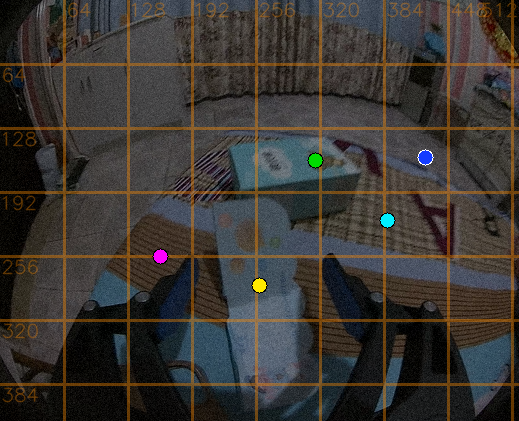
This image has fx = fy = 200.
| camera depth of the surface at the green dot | 0.171 meters |
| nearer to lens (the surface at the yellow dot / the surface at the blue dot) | The surface at the yellow dot |
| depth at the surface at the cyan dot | 0.181 meters |
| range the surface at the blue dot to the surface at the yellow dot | 1.846 meters |
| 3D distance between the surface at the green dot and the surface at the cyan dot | 0.102 meters |
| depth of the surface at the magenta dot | 0.153 meters |
